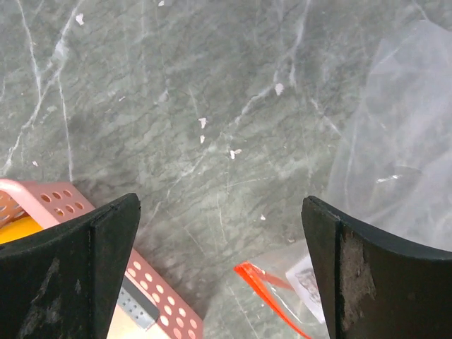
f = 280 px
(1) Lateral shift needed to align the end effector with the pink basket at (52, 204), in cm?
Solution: left by 12.4
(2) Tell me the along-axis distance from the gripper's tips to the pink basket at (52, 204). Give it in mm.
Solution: 21
